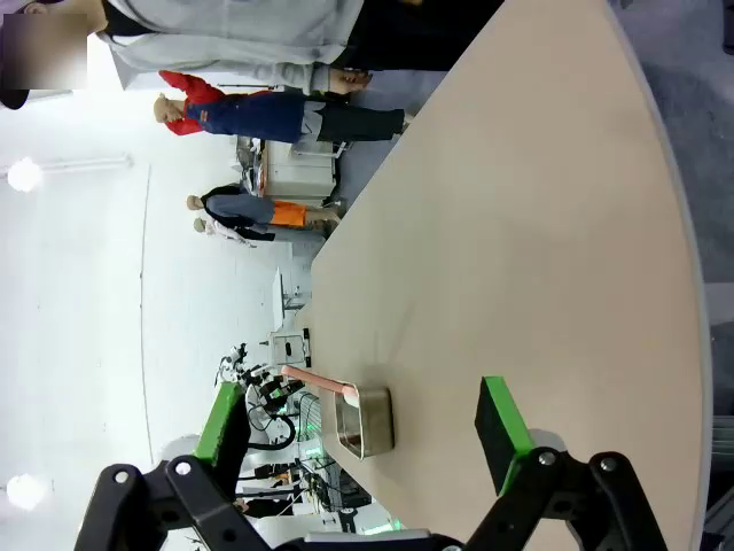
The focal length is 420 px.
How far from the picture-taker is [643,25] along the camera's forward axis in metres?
0.870

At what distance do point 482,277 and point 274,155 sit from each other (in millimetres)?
4306

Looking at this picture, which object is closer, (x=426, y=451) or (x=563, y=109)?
(x=563, y=109)

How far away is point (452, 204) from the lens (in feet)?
1.524

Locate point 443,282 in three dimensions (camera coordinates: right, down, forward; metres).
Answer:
(0.089, 0.000, 0.491)

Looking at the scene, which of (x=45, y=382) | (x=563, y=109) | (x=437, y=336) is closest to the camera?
(x=563, y=109)

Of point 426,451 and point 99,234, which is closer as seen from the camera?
point 426,451

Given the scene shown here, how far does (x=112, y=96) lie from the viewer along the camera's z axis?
3.927 m

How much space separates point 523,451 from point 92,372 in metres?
5.314

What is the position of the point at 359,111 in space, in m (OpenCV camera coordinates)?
(-0.057, -1.095, 2.528)

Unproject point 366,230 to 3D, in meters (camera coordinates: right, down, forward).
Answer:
(-0.004, -0.098, 0.776)

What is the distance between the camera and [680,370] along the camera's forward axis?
0.623 ft

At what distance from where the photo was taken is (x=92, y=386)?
4089 mm

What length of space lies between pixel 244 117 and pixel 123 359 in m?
3.490

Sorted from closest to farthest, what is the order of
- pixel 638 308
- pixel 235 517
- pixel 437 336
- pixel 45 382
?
pixel 235 517
pixel 638 308
pixel 437 336
pixel 45 382

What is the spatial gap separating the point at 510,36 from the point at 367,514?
1.133 m

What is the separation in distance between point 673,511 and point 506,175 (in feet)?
1.019

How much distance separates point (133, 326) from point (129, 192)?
5.570 feet

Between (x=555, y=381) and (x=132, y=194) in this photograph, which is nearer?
(x=555, y=381)

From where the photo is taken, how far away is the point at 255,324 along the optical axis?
4.943m

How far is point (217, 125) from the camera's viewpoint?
2.309 m

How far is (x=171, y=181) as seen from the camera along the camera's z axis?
4.835 meters

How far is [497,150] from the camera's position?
376 millimetres
